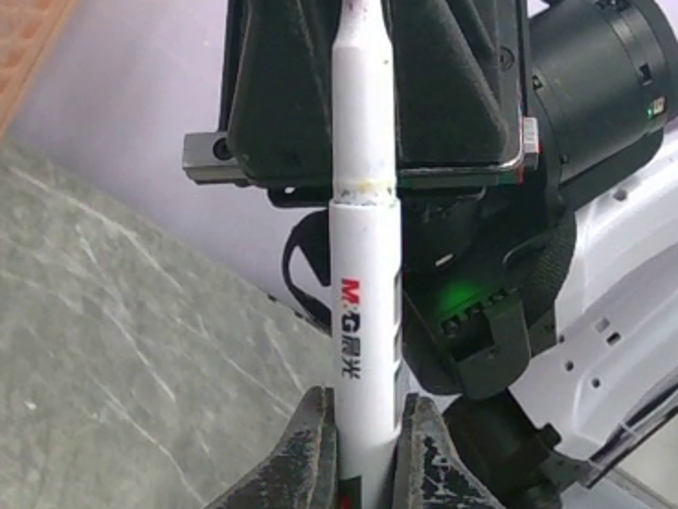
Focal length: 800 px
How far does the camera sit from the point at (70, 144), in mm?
About 708 mm from the camera.

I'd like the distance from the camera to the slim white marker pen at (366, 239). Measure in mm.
Somewhere near 109 mm.

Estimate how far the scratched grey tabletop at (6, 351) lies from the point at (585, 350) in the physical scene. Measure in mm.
I'd say 326 mm.

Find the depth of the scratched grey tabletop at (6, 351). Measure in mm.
Approximately 462 mm.

